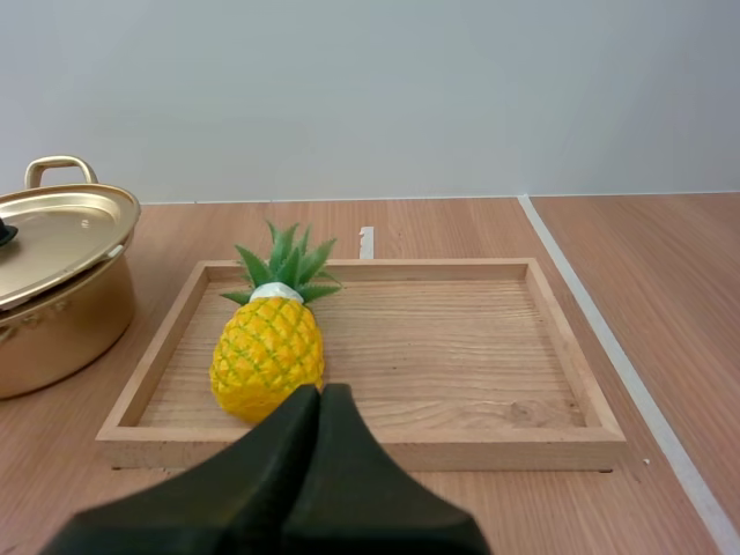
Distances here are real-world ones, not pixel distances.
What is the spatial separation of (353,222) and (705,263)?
1.020 ft

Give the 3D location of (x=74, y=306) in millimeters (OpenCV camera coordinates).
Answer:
(-175, 15, 261)

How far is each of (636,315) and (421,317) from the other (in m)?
0.158

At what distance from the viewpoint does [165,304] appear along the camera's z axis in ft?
1.139

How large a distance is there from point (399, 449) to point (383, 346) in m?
0.083

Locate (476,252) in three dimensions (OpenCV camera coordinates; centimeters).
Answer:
(9.2, -2.6, 39.6)

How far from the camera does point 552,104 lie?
42.0 centimetres

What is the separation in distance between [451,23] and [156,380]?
358mm

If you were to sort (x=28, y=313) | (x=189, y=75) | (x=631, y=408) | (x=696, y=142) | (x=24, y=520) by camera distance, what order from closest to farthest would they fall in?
(x=24, y=520)
(x=28, y=313)
(x=631, y=408)
(x=189, y=75)
(x=696, y=142)

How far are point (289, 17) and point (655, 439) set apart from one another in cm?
40.3

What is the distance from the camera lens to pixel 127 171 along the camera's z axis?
1.519 ft

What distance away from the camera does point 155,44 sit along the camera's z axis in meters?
0.385

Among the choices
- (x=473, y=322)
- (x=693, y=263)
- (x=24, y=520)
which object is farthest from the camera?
(x=693, y=263)

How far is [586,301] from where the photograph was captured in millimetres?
336

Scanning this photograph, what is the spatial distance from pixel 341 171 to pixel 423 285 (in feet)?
0.598

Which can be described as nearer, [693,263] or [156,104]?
[693,263]

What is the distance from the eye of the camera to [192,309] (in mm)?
321

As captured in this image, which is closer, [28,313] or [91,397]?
[28,313]

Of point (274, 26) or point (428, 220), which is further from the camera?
point (428, 220)

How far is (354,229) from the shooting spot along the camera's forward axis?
0.434 meters

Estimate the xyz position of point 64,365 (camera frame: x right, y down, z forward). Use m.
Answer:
(-0.193, 0.052, 0.277)

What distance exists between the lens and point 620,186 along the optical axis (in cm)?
47.6

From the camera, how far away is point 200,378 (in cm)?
27.4
